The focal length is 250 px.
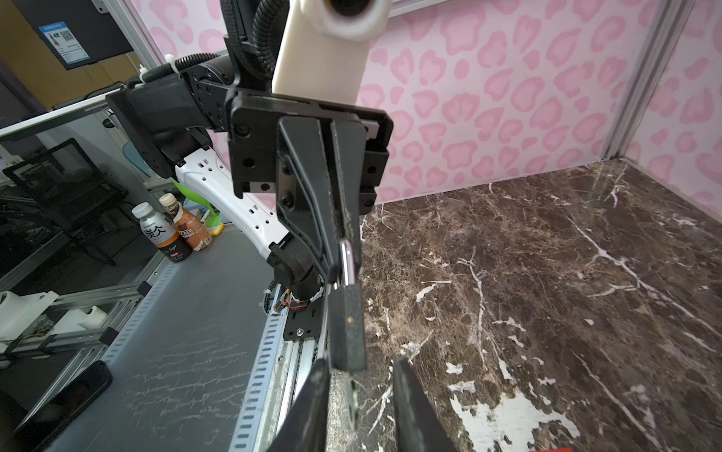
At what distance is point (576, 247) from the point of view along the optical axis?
46.9 centimetres

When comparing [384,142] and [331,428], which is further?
[331,428]

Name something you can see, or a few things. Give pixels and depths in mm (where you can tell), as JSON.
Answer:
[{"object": "key", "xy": [354, 399]}, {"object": "dark grey padlock", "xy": [347, 325], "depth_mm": 91}]

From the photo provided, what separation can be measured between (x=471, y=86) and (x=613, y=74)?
30.6cm

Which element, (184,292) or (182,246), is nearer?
(184,292)

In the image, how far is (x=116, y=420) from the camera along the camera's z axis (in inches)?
17.13

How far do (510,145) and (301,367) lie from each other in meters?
0.696

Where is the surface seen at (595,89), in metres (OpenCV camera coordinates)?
(0.541, -0.296, 0.579)

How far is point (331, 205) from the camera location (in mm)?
117

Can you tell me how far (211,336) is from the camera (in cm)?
51.2

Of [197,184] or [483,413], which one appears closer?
[483,413]

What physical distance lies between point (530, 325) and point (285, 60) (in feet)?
1.506

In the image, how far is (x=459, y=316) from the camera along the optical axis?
427mm

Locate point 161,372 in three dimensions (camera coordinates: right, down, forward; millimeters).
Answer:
(-378, 260, 481)

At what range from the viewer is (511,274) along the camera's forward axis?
1.514 feet

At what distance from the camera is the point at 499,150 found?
2.220 feet

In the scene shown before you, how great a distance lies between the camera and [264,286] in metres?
0.578

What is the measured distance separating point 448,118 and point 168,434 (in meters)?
0.801
